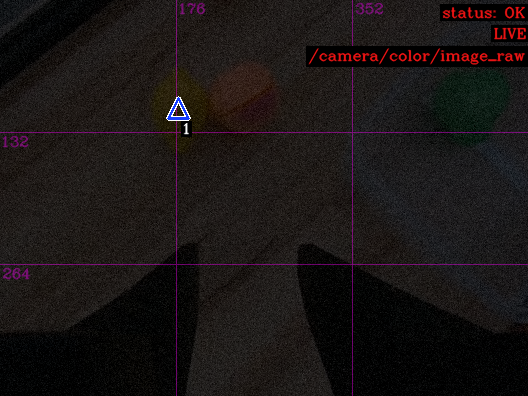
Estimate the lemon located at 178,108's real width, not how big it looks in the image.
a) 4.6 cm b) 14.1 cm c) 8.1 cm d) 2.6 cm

a

